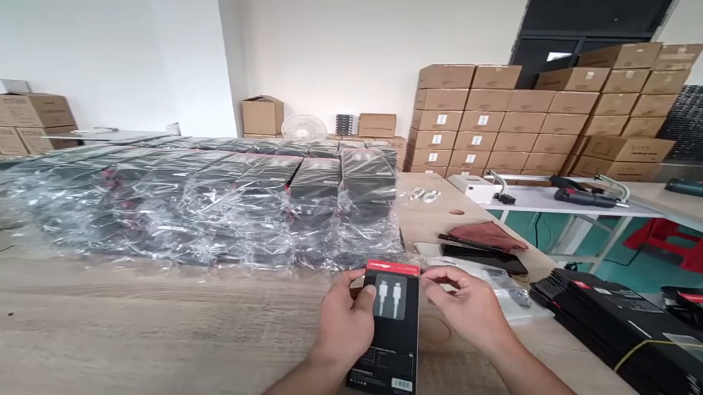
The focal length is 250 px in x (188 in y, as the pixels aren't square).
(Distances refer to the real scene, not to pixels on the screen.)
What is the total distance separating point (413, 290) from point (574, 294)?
10.42 inches

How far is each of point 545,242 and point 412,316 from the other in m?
2.612

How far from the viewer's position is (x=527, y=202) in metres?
1.102

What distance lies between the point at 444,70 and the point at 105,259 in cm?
246.0

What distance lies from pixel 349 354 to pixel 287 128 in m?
1.593

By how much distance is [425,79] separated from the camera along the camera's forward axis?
6.793 feet

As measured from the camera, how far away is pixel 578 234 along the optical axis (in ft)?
4.836

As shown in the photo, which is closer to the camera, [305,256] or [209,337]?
[209,337]

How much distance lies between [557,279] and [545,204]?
0.811 meters

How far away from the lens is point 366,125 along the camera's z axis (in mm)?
2379

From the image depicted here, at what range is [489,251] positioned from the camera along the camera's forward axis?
625mm

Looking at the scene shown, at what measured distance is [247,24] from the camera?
1833 millimetres

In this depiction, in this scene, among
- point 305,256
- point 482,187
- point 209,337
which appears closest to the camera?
point 209,337

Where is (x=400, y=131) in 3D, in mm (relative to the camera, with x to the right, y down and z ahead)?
(503, -914, 2586)

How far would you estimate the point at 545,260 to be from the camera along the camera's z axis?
629 mm

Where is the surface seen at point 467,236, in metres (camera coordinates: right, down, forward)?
(0.287, 0.127, 0.671)

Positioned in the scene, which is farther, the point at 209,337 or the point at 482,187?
the point at 482,187

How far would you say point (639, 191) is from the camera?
50.93 inches

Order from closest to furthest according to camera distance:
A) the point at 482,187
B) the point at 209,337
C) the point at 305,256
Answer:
the point at 209,337 < the point at 305,256 < the point at 482,187

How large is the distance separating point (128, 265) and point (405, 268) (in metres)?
0.544

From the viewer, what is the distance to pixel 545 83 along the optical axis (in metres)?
2.247

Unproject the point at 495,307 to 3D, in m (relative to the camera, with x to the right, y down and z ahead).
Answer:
(0.172, 0.174, 0.333)
